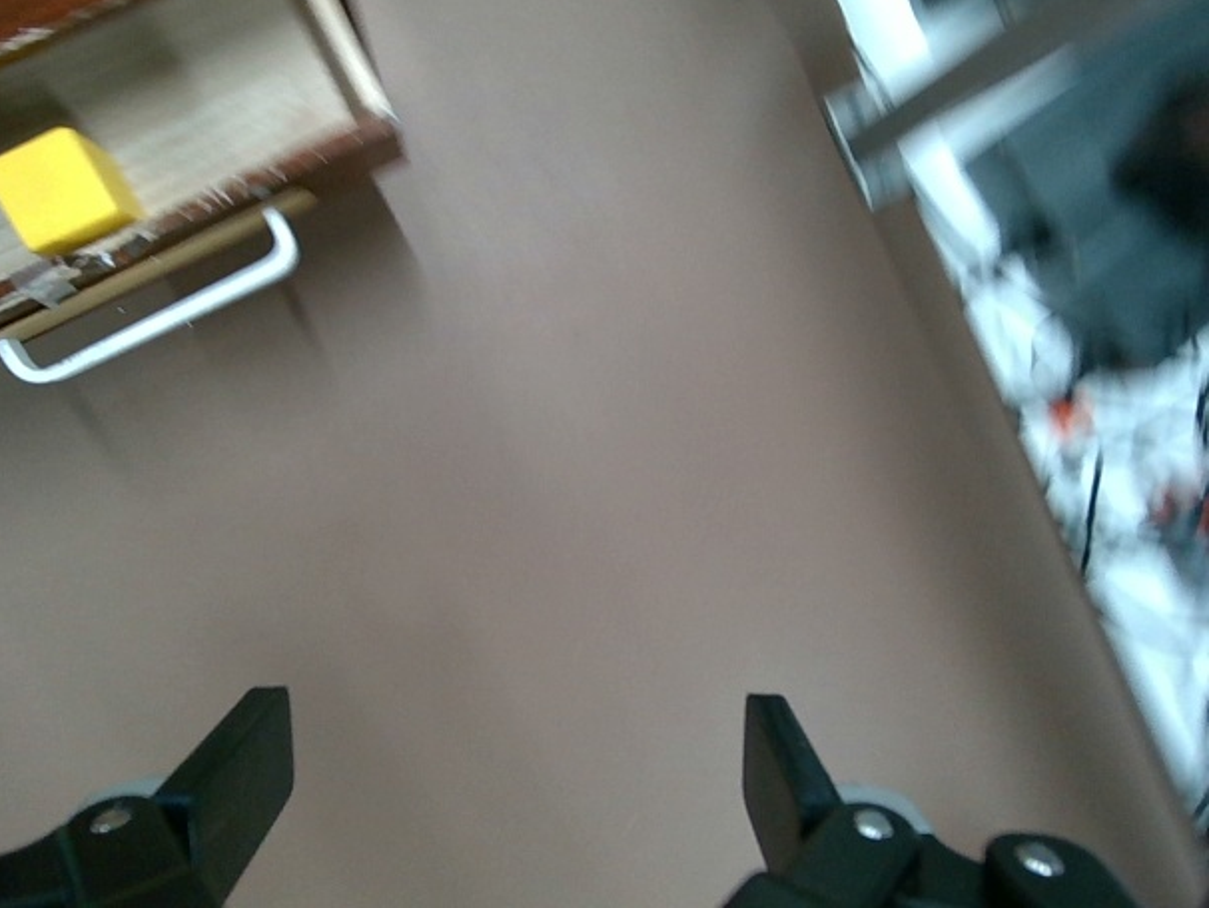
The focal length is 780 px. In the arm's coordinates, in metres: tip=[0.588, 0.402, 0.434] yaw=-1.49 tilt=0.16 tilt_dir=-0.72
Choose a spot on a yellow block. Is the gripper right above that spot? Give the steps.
Yellow block: at (62, 190)
Going straight down, the gripper lands at: (493, 505)
Gap right in the image ~ -0.221 m
Gap up in the image ~ 0.187 m
Image right, in the arm's axes = (cos(yaw), sin(yaw)) = (cos(-1.49), sin(-1.49)) = (0.081, -0.997)
Image up, in the arm's axes = (-sin(yaw), cos(yaw)) = (0.997, 0.081)
Move = gap right * image right + gap up * image up = -0.221 * (0.081, -0.997) + 0.187 * (0.997, 0.081) = (0.169, 0.235) m
Target = tip + move = (0.588, 0.402) + (0.169, 0.235) = (0.757, 0.637) m
Distance to move = sqrt(0.169**2 + 0.235**2) = 0.289 m
Lined up (within 0.02 m)? 0.289 >= 0.02, so no
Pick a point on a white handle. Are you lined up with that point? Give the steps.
White handle: at (280, 260)
Going straight down, the gripper lands at: (493, 505)
Gap right in the image ~ -0.120 m
Gap up in the image ~ 0.158 m
Image right, in the arm's axes = (cos(yaw), sin(yaw)) = (cos(-1.49), sin(-1.49)) = (0.081, -0.997)
Image up, in the arm's axes = (-sin(yaw), cos(yaw)) = (0.997, 0.081)
Move = gap right * image right + gap up * image up = -0.120 * (0.081, -0.997) + 0.158 * (0.997, 0.081) = (0.148, 0.132) m
Target = tip + move = (0.588, 0.402) + (0.148, 0.132) = (0.736, 0.534) m
Distance to move = sqrt(0.148**2 + 0.132**2) = 0.198 m
Lined up (within 0.02 m)? 0.198 >= 0.02, so no
